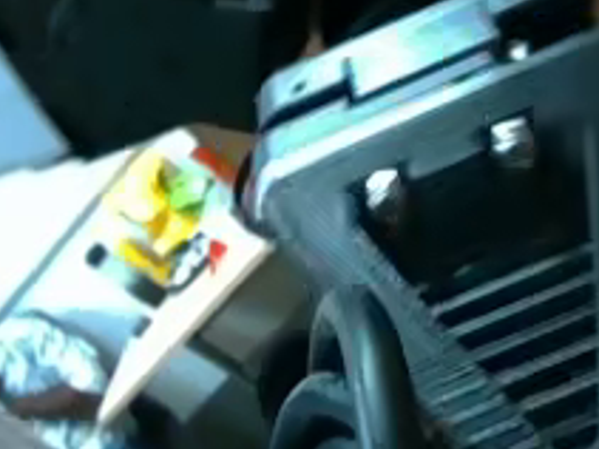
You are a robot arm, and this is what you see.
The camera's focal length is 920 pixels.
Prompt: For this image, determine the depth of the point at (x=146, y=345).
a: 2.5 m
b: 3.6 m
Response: a: 2.5 m

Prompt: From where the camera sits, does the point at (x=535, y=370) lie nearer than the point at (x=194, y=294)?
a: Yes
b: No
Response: a: Yes

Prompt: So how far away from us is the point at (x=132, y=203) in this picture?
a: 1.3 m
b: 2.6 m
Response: b: 2.6 m

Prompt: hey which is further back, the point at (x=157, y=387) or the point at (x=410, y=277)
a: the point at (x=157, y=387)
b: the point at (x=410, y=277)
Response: a: the point at (x=157, y=387)

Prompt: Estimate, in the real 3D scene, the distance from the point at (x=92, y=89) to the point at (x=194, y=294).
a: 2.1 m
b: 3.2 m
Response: a: 2.1 m

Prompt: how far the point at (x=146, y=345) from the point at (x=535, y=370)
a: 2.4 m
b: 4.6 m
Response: a: 2.4 m

